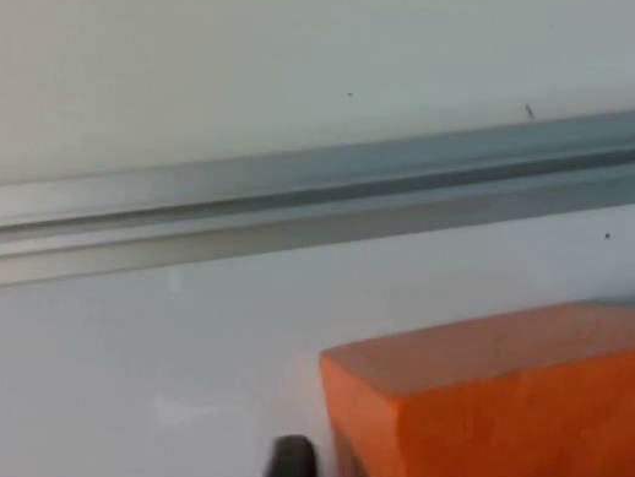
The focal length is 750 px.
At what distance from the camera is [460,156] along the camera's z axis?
0.15m

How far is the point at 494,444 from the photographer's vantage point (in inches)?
3.56

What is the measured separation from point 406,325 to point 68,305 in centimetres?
6.4

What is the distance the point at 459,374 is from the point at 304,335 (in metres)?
0.05

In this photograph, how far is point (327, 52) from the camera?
5.88 inches

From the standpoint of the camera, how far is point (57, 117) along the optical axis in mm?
141

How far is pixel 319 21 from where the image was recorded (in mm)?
149

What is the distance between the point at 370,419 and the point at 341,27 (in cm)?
8.2

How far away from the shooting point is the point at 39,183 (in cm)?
13.6

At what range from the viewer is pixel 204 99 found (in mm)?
145

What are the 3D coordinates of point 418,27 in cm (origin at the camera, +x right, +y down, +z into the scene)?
(2.0, -4.2, 15.2)

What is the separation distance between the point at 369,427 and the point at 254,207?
54 millimetres

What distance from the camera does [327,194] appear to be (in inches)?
5.68

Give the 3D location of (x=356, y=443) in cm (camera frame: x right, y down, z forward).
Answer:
(0.6, 3.2, 11.7)

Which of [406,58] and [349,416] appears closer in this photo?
[349,416]

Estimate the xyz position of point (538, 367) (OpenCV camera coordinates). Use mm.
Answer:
(27, 16, 92)

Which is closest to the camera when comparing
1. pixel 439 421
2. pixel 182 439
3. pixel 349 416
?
pixel 439 421

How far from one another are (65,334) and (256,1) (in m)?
0.07

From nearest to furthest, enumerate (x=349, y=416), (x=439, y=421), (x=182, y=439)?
(x=439, y=421)
(x=349, y=416)
(x=182, y=439)

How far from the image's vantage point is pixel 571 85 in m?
0.15

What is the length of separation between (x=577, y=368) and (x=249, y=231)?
0.07 meters

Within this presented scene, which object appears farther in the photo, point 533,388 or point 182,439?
point 182,439

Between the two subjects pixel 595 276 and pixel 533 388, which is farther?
pixel 595 276
